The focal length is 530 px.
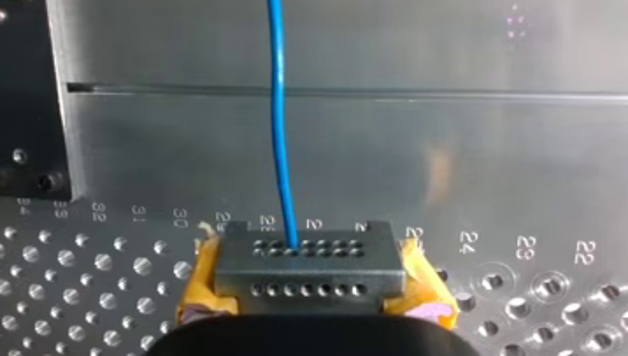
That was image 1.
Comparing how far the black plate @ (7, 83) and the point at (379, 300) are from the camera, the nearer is the point at (379, 300).
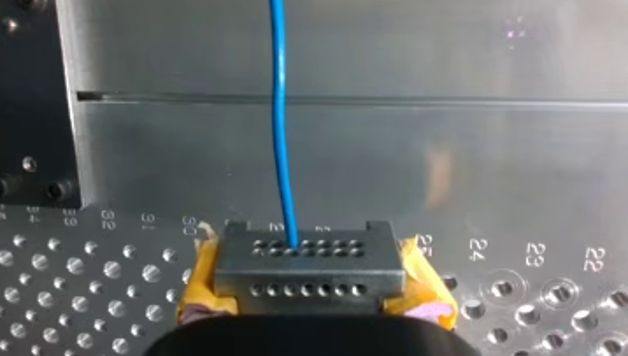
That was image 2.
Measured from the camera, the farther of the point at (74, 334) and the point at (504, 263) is the point at (74, 334).
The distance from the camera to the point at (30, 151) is 23.3 centimetres.
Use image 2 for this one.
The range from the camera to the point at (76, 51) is 22.0 centimetres.
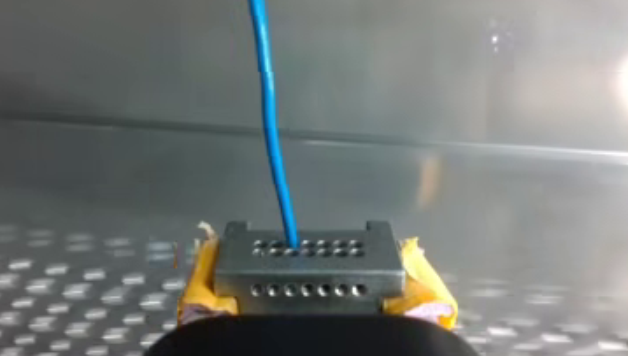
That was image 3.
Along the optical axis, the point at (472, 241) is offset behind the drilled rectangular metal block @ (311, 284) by 9.3 centimetres.
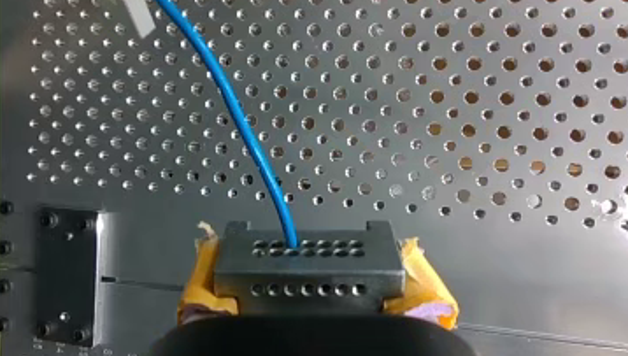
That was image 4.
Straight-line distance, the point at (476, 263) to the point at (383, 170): 8.0 centimetres.
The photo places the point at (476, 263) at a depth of 32.5 centimetres.
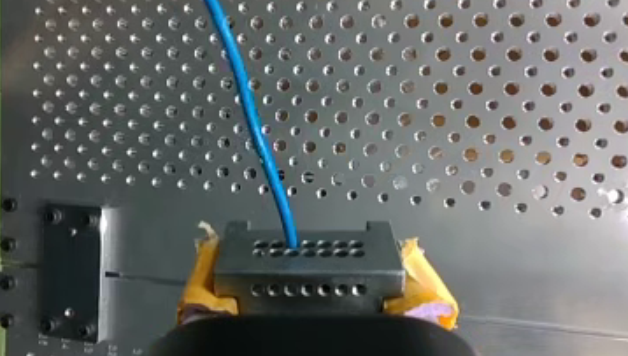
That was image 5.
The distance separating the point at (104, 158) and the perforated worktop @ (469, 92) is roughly 25.4 centimetres.
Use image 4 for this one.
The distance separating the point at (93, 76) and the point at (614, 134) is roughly 34.3 centimetres.
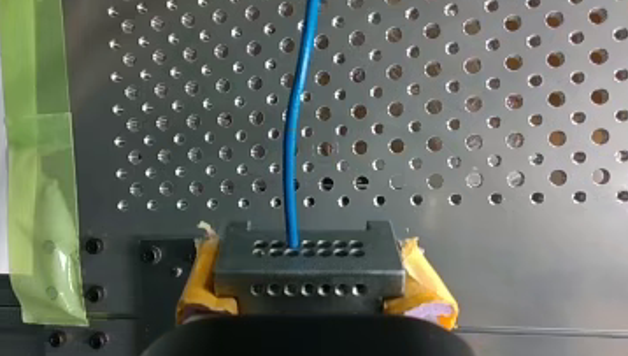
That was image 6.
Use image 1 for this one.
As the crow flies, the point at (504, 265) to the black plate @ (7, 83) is 21.8 centimetres.
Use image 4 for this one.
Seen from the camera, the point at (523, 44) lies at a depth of 31.8 centimetres.
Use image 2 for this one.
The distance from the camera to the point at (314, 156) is 20.8 centimetres.
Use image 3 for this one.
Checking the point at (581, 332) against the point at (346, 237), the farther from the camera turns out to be the point at (581, 332).
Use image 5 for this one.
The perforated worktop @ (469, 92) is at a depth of 32.3 centimetres.
